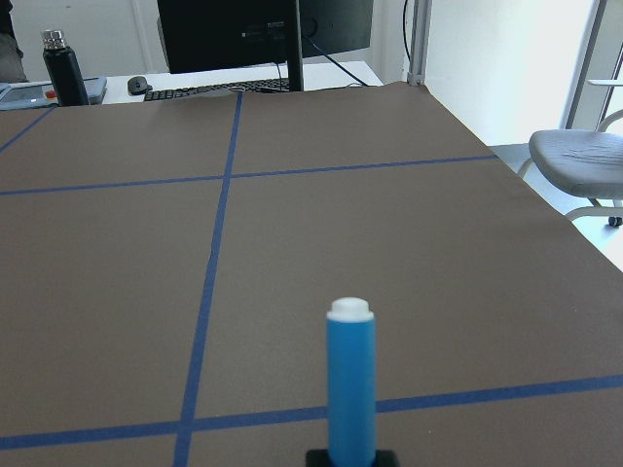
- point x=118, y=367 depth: 36.6 centimetres.
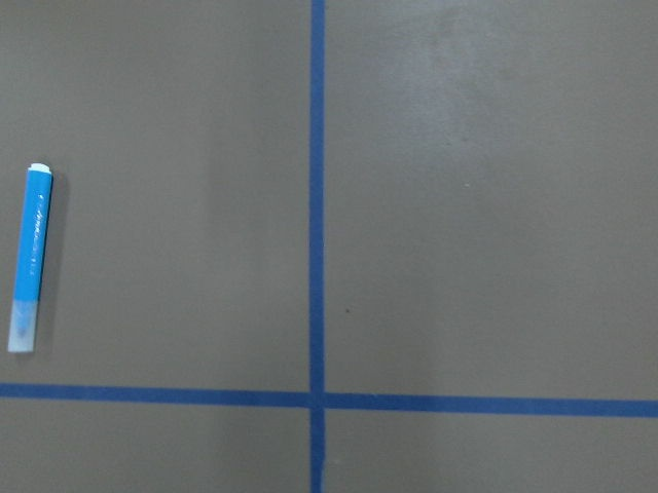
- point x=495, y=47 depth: 32.4 centimetres.
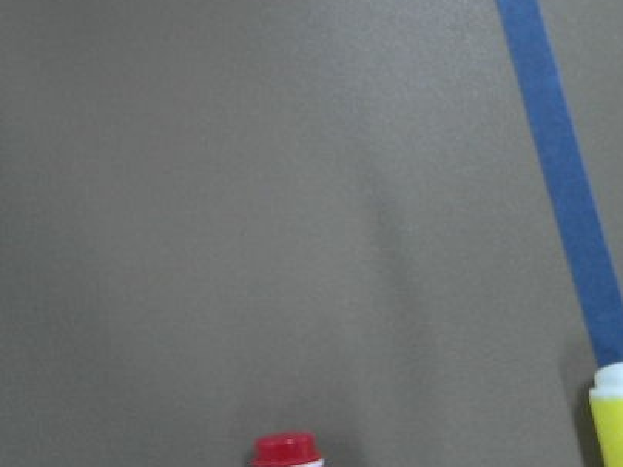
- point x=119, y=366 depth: 16.1 centimetres.
